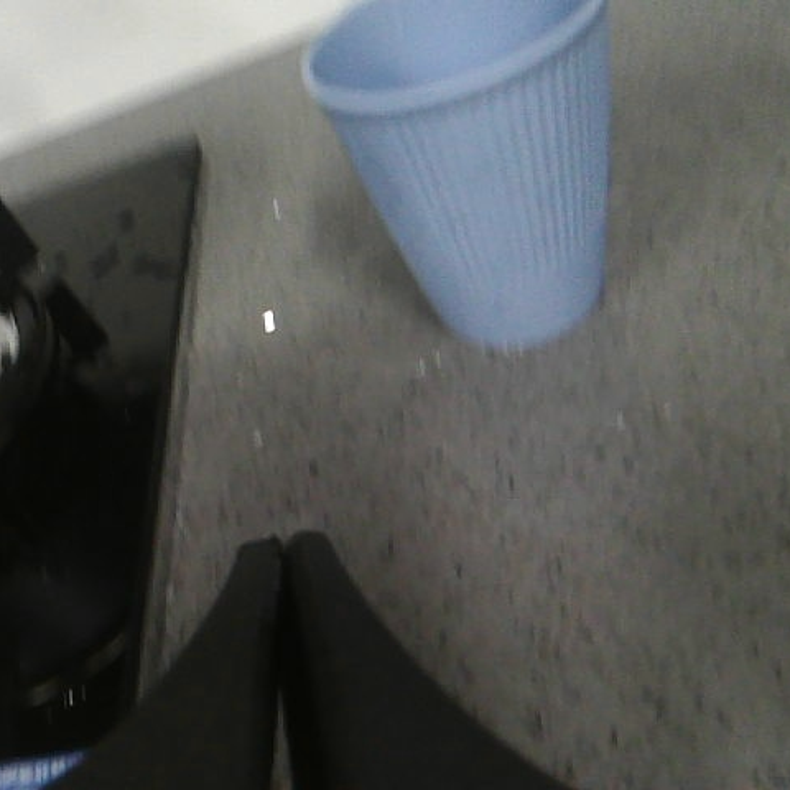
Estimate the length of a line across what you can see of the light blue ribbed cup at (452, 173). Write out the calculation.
True size ≈ 6.9 cm
Opposite edges: (359, 173), (606, 173)
Size in the image = 606 - 359 = 247 px
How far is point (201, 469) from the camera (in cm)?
28.5
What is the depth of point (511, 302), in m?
0.250
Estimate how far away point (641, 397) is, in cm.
23.7
